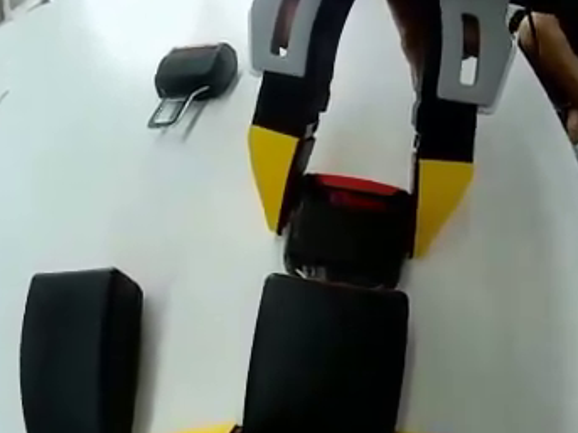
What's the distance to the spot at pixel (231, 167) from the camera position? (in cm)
Looks like 19 cm.
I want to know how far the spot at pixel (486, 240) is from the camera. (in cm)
It's roughly 16 cm from the lens.
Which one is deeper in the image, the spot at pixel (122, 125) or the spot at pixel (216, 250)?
That would be the spot at pixel (122, 125).
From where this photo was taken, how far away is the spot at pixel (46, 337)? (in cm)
That's 11 cm.
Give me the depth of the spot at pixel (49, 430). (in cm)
It's about 10 cm away.
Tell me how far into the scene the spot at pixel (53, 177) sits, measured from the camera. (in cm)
20 cm from the camera.
